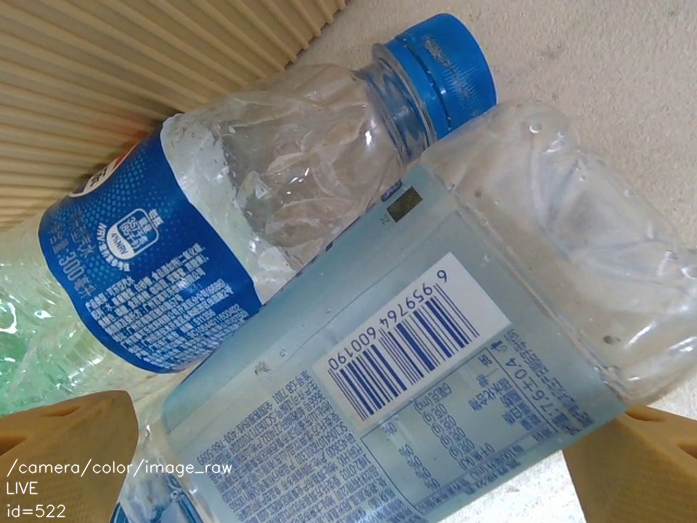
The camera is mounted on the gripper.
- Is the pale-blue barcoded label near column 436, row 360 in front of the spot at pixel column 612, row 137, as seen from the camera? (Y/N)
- Y.
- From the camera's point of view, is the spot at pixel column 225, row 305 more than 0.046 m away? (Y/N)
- Y.
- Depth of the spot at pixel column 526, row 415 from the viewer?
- 0.070 m.
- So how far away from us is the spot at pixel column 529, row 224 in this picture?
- 0.070 m.
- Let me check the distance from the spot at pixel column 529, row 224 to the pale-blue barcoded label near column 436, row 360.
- 0.027 m.
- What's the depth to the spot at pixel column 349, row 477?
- 0.078 m.
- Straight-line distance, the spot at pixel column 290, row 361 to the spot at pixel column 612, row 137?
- 0.100 m.
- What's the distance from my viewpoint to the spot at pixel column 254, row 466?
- 0.084 m.
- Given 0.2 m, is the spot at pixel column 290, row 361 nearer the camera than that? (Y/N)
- Y.
